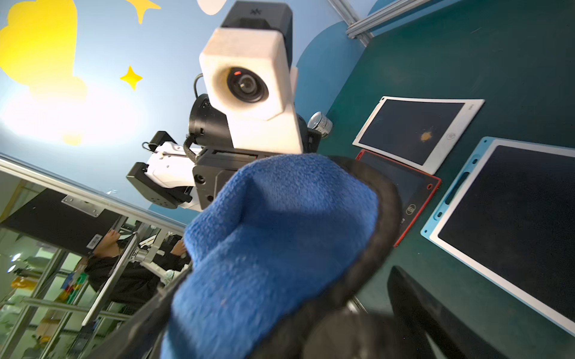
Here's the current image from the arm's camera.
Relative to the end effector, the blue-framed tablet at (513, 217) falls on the right.
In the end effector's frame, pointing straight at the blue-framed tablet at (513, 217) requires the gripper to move down.
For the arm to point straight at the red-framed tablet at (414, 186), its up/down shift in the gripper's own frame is 117 millimeters down.
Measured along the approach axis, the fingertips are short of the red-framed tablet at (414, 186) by 284 millimeters.
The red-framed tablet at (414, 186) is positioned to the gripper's right.
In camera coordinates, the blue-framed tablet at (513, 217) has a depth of 272 millimeters.
